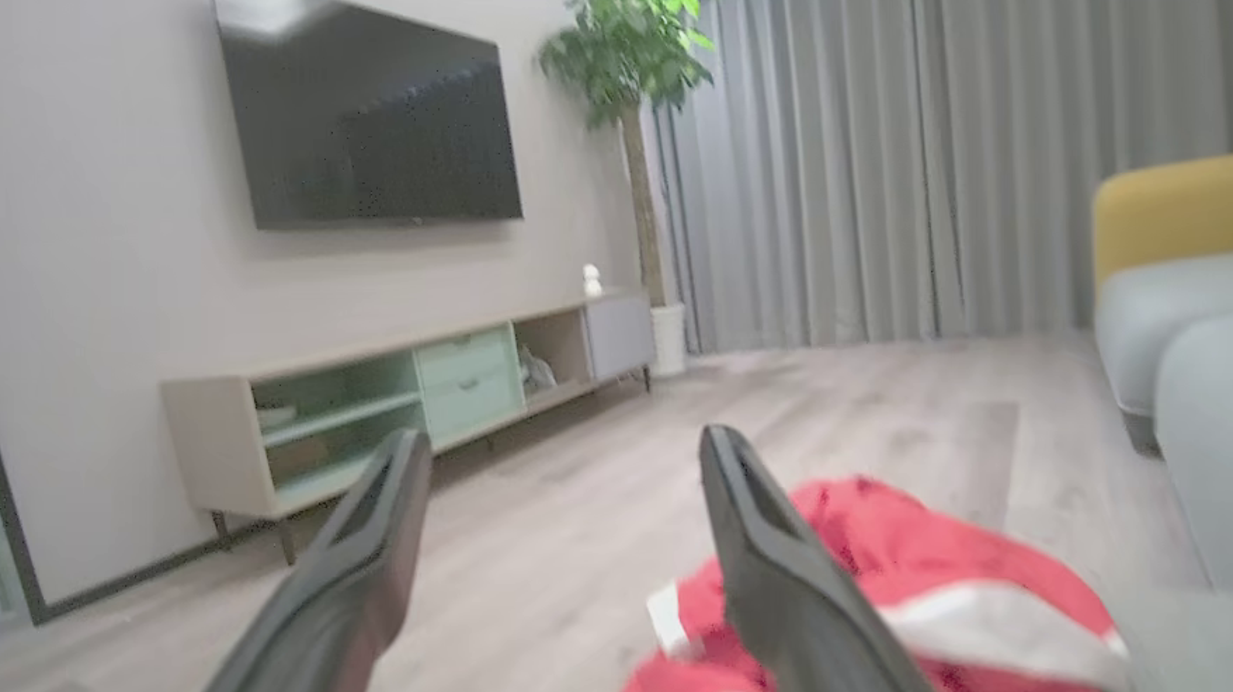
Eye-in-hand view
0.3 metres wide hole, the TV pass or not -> no
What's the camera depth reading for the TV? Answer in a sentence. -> The distance from the camera to the TV is 2.24 metres.
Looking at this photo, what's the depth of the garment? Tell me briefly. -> Measured from the camera, the garment is 0.30 metres away.
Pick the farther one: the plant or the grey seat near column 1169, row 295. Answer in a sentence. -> Between the plant and the grey seat near column 1169, row 295, the object deeper in the scene is the plant.
